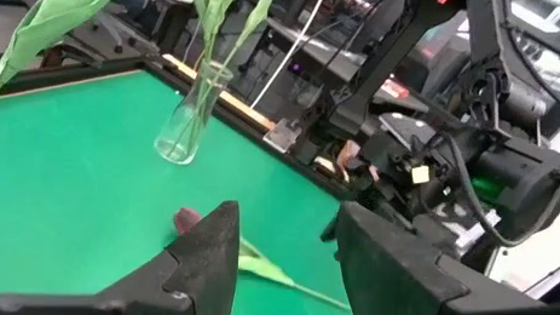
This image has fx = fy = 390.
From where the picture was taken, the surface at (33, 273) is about 11.4 inches away.
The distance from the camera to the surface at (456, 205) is 16.5 inches.
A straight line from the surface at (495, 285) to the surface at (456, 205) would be 15.0 inches long.
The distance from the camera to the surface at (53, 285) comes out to 11.5 inches.
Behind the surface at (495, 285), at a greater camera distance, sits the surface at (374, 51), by 23.5 inches.
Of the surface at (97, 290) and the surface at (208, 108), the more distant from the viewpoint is the surface at (208, 108).
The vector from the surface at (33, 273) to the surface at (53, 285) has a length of 0.7 inches.
